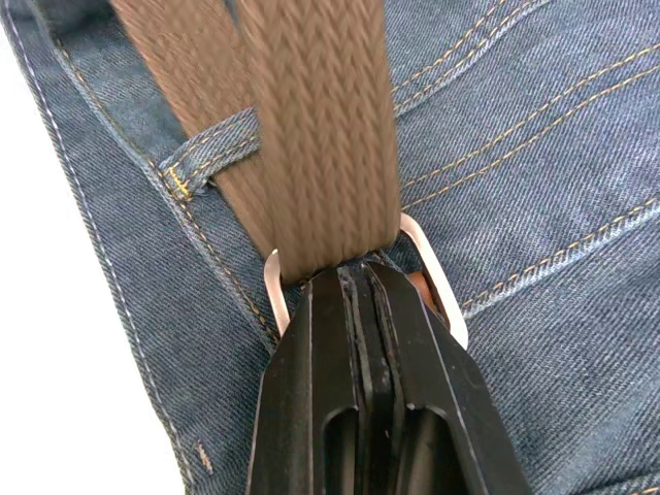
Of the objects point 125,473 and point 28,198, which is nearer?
point 125,473

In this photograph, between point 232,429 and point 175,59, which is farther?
point 175,59

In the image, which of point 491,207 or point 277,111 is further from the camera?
point 491,207

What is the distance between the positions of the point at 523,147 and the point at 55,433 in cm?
13.6

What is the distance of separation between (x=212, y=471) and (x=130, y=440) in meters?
0.023

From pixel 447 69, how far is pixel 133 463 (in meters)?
0.130

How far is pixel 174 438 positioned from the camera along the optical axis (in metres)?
0.086

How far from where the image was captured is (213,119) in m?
0.106

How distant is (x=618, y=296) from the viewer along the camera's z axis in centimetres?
9.1

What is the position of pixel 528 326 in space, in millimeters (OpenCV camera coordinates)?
(45, 19, 91)

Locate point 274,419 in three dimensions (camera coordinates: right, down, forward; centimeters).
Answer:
(-0.8, 2.4, 5.6)

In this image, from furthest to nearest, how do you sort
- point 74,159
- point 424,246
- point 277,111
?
point 74,159 → point 424,246 → point 277,111

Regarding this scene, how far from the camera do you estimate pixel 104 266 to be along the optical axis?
10.6 centimetres

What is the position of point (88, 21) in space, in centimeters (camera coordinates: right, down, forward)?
(-7.9, -7.3, 13.0)

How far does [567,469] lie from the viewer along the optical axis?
0.080m

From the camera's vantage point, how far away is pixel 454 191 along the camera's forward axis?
0.350 feet

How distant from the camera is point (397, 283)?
0.075 meters

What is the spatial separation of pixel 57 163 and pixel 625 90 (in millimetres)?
164

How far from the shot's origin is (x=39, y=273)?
0.362 feet

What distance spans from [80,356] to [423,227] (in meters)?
0.093

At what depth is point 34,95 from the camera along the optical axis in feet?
0.420

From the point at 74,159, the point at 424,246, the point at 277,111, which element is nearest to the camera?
the point at 277,111
